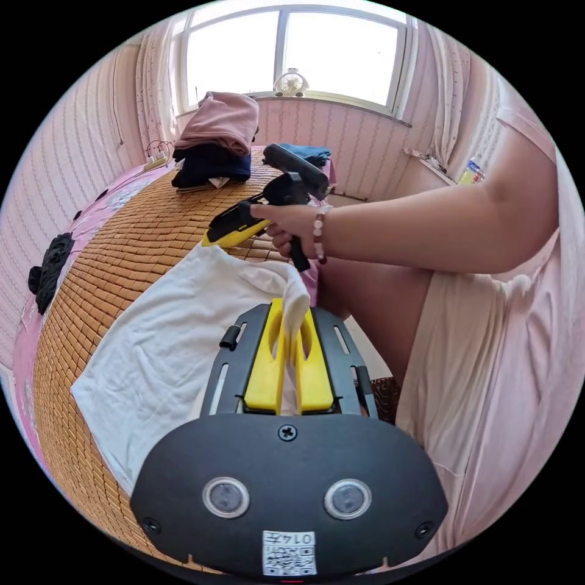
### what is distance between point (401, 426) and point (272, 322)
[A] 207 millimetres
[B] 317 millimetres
A

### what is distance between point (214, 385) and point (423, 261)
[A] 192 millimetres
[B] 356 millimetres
A

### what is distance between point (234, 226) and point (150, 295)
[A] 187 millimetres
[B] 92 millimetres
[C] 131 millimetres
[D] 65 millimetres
A

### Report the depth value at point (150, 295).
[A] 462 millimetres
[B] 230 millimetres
B

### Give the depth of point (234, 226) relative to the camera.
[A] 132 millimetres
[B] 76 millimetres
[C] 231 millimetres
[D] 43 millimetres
C

